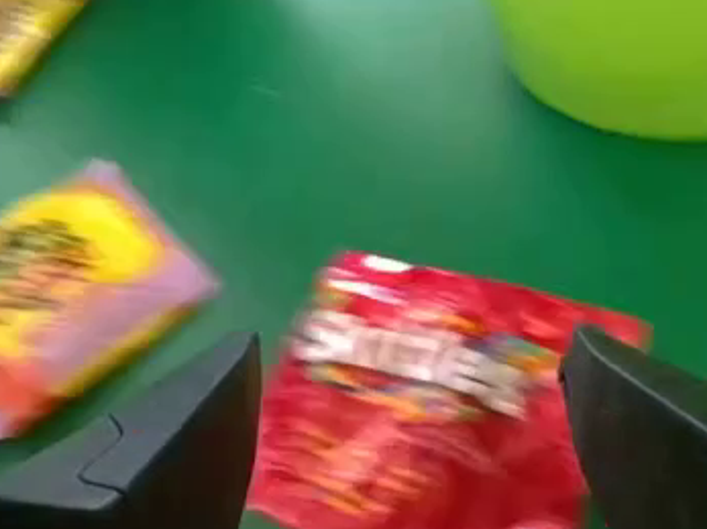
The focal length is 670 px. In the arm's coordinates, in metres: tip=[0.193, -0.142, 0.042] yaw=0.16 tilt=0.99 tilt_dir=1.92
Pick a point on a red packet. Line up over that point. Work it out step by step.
Red packet: pixel (434, 418)
Going straight down, the gripper lands at: (458, 436)
Offset right in the image ≈ -0.005 m
Offset up in the image ≈ 0.005 m
Image right, in the arm's axes = (cos(yaw), sin(yaw)) = (cos(0.16), sin(0.16)) = (0.987, 0.159)
Image up, in the arm's axes = (-sin(yaw), cos(yaw)) = (-0.159, 0.987)
Move = offset right × image right + offset up × image up = -0.005 × (0.987, 0.159) + 0.005 × (-0.159, 0.987) = (-0.006, 0.004) m
Goal = tip + move = (0.193, -0.142) + (-0.006, 0.004) = (0.187, -0.138) m
Length of the move = √((-0.006)² + 0.004²) = 0.007 m
Lined up to begin with (within 0.02 m)? 0.007 < 0.02, so yes
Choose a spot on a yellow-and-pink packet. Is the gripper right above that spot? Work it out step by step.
Yellow-and-pink packet: pixel (17, 314)
Going straight down, the gripper lands at: (458, 436)
Offset right in the image ≈ -0.125 m
Offset up in the image ≈ 0.047 m
Image right, in the arm's axes = (cos(yaw), sin(yaw)) = (cos(0.16), sin(0.16)) = (0.987, 0.159)
Image up, in the arm's axes = (-sin(yaw), cos(yaw)) = (-0.159, 0.987)
Move = offset right × image right + offset up × image up = -0.125 × (0.987, 0.159) + 0.047 × (-0.159, 0.987) = (-0.131, 0.027) m
Goal = tip + move = (0.193, -0.142) + (-0.131, 0.027) = (0.062, -0.115) m
Length of the move = √((-0.131)² + 0.027²) = 0.134 m
Lined up (within 0.02 m)? 0.134 ≥ 0.02, so no
